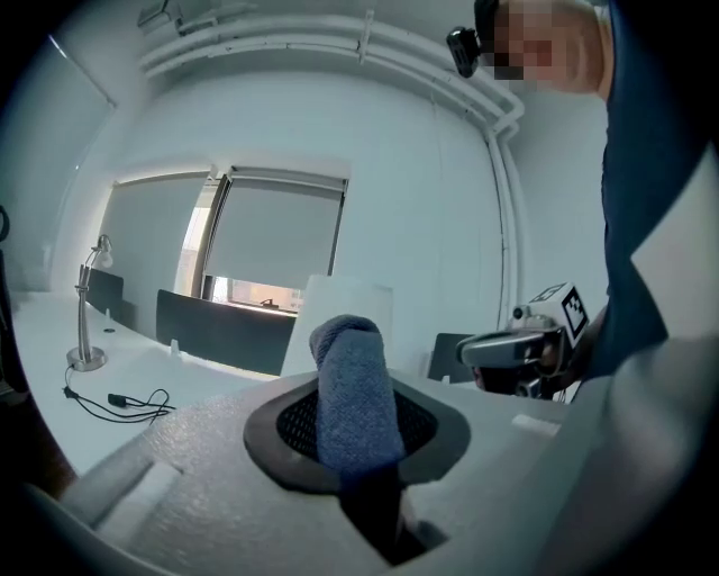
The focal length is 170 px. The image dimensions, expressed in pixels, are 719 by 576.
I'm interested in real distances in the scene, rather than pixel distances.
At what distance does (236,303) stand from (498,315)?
183.3cm

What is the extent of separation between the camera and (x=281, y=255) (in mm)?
848

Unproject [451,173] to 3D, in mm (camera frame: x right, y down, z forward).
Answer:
(590, -716, 880)

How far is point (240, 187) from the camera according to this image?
820mm

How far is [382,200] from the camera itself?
777 millimetres

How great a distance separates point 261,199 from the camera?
0.839 meters

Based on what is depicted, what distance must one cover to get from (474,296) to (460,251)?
273 mm

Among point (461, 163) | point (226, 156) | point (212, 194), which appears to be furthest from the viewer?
point (461, 163)

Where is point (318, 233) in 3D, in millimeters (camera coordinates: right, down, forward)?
(-215, -289, 885)

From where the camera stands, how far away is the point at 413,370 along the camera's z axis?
772 mm

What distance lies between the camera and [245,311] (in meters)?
0.573

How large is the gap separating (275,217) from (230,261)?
0.348 m

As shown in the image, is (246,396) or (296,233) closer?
(246,396)

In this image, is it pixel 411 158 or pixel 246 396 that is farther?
pixel 411 158

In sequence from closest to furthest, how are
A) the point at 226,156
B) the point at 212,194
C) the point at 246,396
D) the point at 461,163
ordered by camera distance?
the point at 246,396 → the point at 226,156 → the point at 212,194 → the point at 461,163

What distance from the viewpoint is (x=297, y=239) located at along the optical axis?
0.865 metres

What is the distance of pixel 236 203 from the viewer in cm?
81.4

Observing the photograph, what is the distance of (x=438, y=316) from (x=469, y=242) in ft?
1.573

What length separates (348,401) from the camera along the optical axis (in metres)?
0.061

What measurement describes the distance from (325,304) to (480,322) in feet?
3.405

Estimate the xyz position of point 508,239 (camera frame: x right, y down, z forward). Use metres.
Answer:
(1.011, -0.320, 0.899)

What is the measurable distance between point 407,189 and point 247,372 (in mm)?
1124

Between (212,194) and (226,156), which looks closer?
(226,156)
